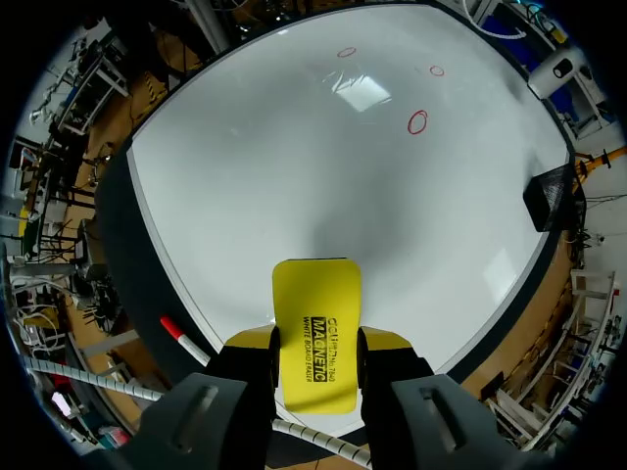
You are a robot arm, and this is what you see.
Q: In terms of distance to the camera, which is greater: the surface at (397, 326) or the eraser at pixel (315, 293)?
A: The surface at (397, 326)
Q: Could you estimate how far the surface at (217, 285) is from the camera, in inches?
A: 8.0 in
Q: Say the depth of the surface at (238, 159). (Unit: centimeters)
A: 21.1 cm
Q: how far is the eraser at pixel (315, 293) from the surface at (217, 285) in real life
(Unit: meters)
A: 0.143 m
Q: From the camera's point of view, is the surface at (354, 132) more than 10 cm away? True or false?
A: True
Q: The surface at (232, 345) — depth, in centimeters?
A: 9.0 cm
